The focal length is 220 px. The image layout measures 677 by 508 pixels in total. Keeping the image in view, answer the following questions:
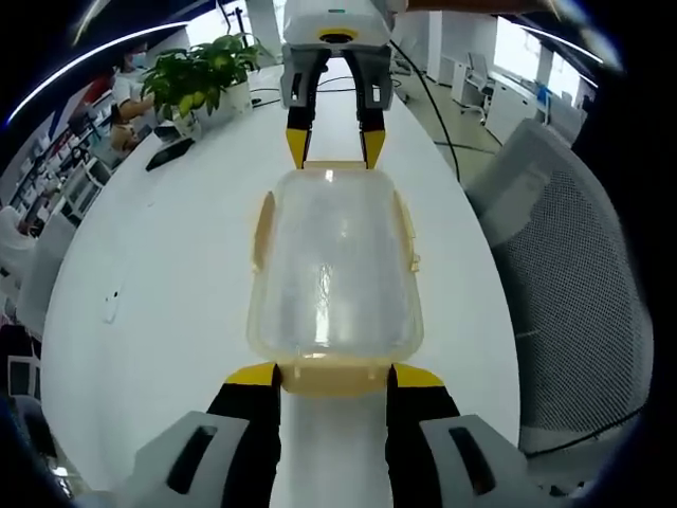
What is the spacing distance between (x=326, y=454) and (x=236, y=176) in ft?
1.385

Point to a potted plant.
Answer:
[201,70]

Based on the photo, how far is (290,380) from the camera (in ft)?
0.352

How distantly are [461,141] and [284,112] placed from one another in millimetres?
2153

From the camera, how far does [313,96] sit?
0.162 meters

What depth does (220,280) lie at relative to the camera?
0.803 feet

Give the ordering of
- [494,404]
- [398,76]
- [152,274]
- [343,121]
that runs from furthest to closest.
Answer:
[398,76]
[343,121]
[152,274]
[494,404]

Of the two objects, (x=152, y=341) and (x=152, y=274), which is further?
(x=152, y=274)

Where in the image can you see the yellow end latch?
[336, 373]

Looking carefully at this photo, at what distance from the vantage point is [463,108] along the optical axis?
227.6cm

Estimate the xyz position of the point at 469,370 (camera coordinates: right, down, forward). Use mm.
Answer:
(133, 108, 174)

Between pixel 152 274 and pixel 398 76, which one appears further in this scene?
pixel 398 76

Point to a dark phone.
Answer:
(169, 151)

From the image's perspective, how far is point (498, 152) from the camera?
9.14 inches

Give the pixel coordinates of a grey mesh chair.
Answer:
[561,243]

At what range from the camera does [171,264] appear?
0.264 meters

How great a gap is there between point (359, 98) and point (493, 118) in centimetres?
281.9

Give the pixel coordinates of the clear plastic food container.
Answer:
(333,265)

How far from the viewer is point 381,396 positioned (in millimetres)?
172

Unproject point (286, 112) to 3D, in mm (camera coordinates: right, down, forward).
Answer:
(-133, -406, 499)

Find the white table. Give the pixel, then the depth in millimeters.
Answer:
(159, 254), 276 millimeters

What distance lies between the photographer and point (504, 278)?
10.18 inches

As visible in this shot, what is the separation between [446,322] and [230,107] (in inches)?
28.56
